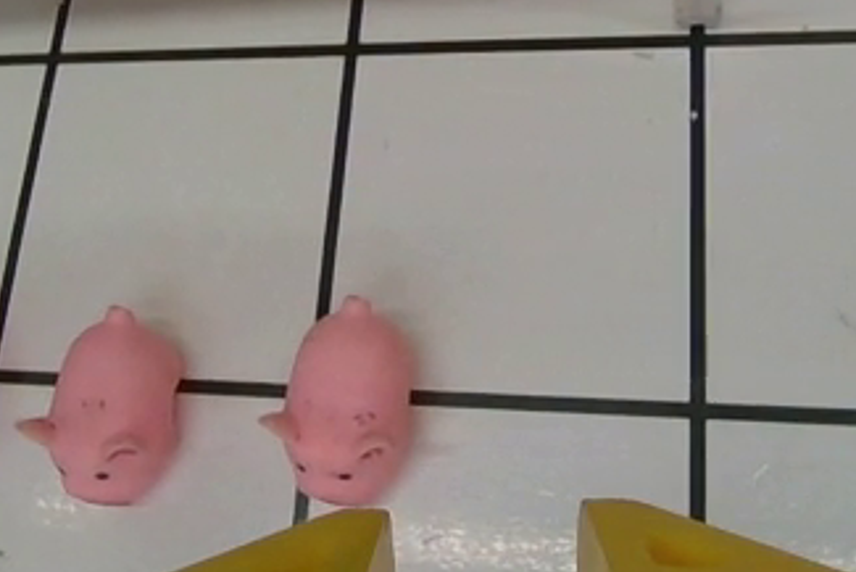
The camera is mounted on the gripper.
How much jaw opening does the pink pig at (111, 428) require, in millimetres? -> 35 millimetres
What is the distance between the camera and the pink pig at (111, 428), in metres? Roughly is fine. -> 0.26 metres
